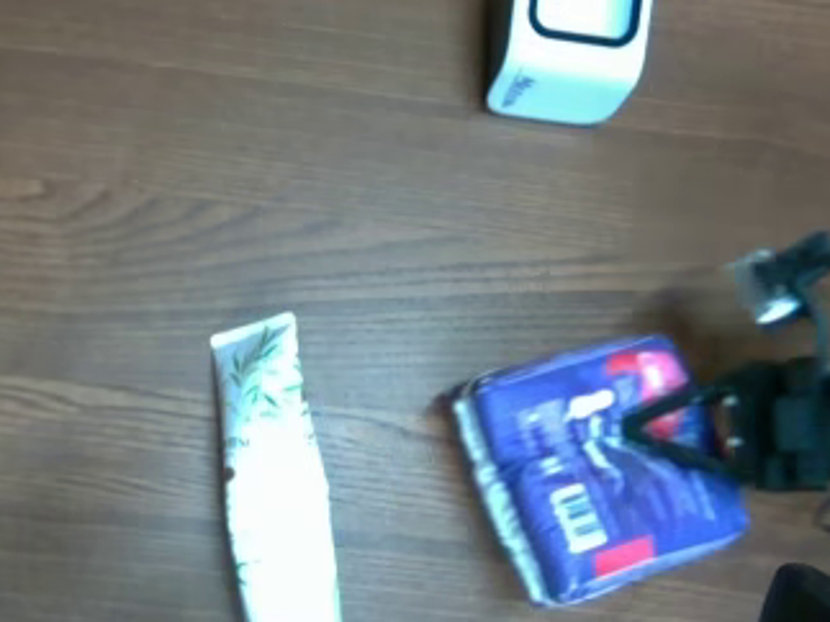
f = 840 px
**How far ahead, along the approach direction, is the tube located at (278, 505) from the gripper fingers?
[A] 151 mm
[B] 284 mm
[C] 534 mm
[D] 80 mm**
B

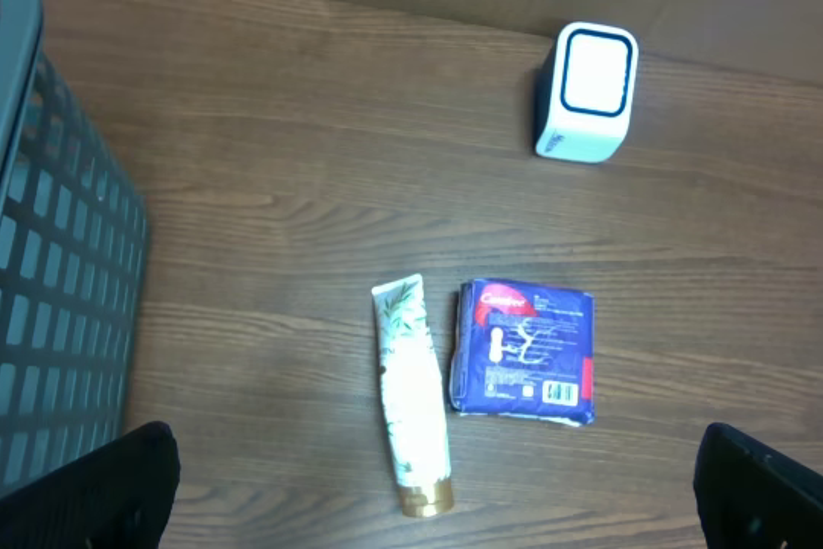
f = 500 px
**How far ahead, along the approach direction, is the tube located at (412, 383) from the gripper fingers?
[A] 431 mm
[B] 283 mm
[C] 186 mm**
B

